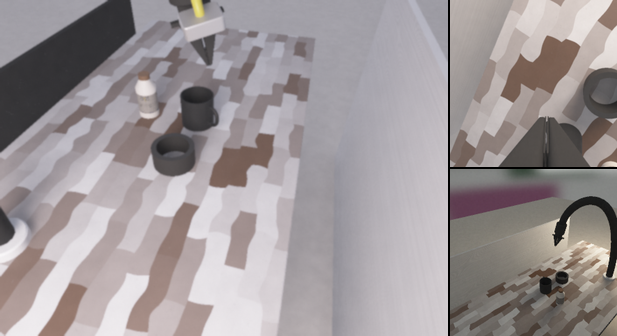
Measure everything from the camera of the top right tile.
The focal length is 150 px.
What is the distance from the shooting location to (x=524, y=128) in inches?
16.88

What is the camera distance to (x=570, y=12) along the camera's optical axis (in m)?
0.308

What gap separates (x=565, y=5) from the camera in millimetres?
307

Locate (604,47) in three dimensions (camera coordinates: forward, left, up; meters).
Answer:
(0.304, -0.155, 0.078)

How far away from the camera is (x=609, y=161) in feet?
1.220

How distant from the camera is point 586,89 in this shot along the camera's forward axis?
294 millimetres

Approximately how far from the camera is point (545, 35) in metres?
0.338

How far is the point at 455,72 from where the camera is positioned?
0.692 metres

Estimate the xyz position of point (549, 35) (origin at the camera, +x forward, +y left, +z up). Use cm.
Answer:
(33.5, -3.9, 11.3)

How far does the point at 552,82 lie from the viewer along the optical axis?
365 millimetres

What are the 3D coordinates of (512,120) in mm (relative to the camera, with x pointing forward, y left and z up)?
(435, 59, -106)

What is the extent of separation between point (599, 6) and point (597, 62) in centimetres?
11.7

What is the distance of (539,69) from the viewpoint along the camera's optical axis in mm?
367
